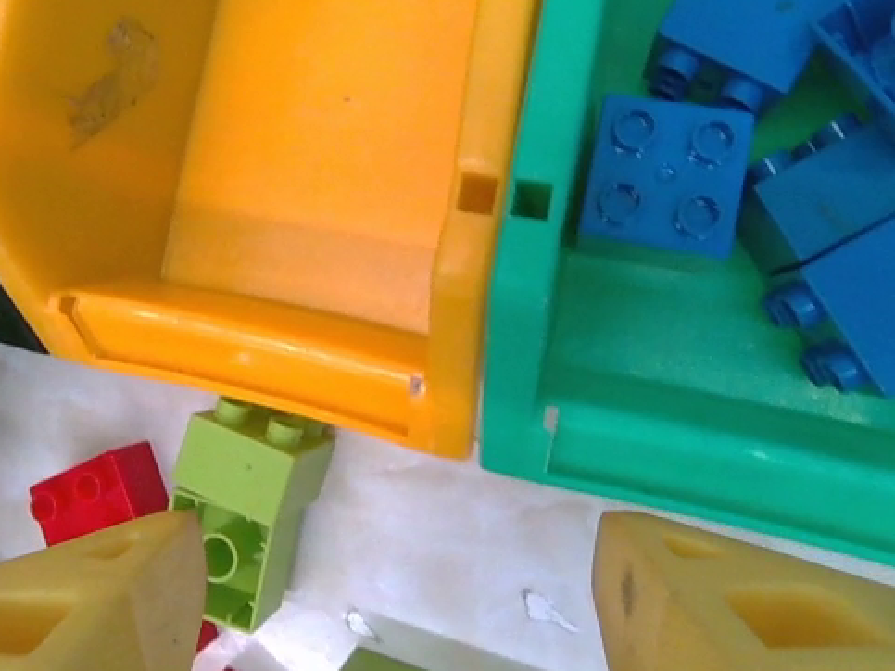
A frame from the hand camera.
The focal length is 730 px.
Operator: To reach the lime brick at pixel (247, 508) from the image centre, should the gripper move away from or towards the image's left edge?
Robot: towards
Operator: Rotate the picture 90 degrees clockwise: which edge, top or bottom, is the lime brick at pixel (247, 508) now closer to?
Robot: top
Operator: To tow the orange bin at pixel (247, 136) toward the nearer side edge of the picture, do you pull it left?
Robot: yes
